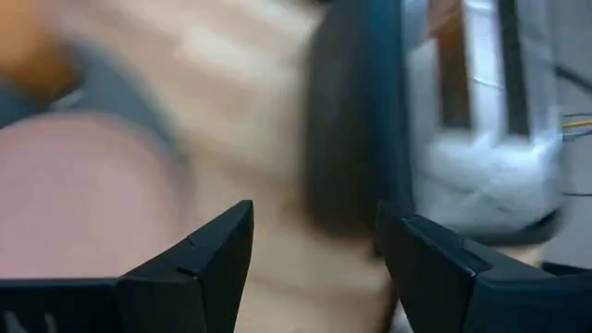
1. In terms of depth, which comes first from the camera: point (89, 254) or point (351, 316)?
Point (89, 254).
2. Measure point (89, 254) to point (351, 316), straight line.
10.6 inches.
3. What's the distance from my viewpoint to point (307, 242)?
12.8 inches.
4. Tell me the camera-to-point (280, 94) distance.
13.5 inches.
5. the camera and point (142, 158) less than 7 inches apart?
No.
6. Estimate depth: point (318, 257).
12.8 inches.
